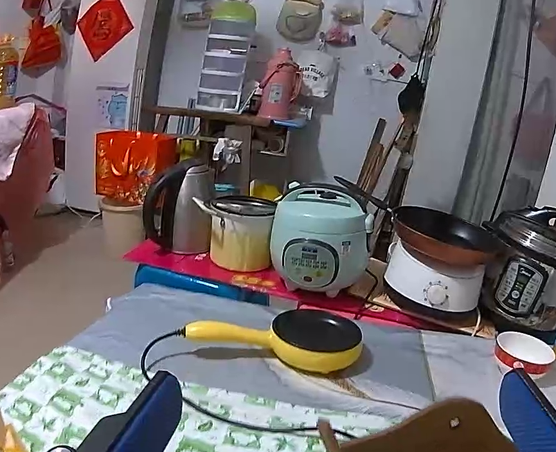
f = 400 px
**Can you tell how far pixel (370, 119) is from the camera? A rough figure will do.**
225cm

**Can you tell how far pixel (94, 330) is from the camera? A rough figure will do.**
61cm

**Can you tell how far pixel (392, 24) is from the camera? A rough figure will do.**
202cm

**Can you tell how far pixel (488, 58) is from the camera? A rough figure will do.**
183cm

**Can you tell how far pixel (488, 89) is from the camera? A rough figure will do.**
193cm

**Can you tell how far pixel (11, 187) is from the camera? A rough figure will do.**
145cm

